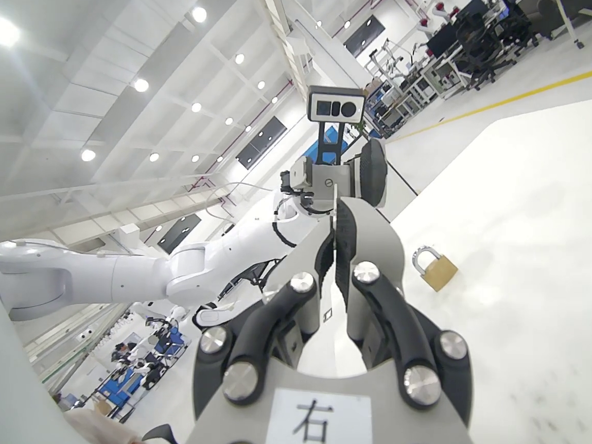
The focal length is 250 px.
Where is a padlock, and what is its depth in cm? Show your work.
Position in the image: (437, 269)
Opposite edges: (421, 277), (443, 254)
Size in pixels = sqrt((443 - 421)^2 + (277 - 254)^2) = 32 px
True size: about 4.3 cm
Depth = focal length * true size / size in pixels = 250 * 4.3 / 32 = 33.6 cm
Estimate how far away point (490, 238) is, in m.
0.331
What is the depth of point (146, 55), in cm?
291.2
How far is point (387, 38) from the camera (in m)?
5.560
